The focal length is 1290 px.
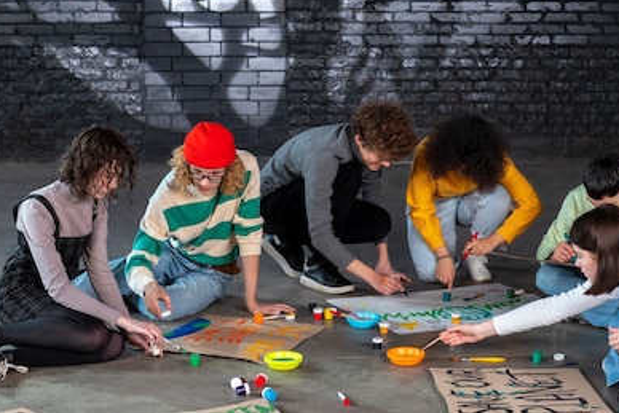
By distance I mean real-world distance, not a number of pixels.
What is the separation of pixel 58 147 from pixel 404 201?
2576mm

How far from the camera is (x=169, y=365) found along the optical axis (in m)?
4.25

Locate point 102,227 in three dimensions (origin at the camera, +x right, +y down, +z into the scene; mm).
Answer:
(-687, 70, 4338)

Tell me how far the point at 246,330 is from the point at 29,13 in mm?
4427

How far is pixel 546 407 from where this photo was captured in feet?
12.3

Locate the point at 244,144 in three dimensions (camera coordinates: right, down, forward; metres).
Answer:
(-0.42, -0.41, 8.55)

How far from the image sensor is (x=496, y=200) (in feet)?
18.0

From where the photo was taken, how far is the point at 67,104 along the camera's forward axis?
27.9ft

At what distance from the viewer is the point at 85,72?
8491 millimetres

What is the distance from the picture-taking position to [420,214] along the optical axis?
207 inches

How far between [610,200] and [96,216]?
1719mm

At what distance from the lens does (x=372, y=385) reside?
4.03 metres

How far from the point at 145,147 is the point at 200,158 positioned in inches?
166

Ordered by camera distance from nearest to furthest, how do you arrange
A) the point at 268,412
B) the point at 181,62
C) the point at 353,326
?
the point at 268,412, the point at 353,326, the point at 181,62

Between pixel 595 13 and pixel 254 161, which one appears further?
pixel 595 13

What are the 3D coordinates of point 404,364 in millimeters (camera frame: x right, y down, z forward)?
(311, 519, 4217)

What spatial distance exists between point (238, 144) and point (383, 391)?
4.75 meters

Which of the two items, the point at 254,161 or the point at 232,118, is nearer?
the point at 254,161

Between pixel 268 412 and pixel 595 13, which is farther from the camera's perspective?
pixel 595 13

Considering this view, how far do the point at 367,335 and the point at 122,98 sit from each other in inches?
170

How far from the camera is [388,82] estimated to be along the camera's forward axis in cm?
854

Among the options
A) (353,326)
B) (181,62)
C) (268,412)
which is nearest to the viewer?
(268,412)

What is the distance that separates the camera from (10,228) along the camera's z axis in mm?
6535
